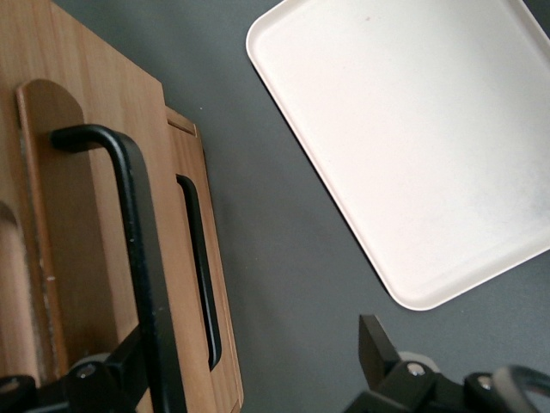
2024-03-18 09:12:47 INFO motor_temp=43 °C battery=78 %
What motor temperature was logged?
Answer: The logged motor temperature was 43 °C.
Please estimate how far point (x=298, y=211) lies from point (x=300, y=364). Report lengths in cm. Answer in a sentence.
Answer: A straight line from point (x=298, y=211) to point (x=300, y=364) would be 18.3 cm long.
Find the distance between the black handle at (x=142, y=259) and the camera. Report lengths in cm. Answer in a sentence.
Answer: In this image, the depth of the black handle at (x=142, y=259) is roughly 12.1 cm.
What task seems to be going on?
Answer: Possibly opening a drawer; unclear.
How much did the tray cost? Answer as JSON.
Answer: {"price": null, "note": "can't tell from the photo"}
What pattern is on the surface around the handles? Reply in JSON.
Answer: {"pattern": "wood grain"}
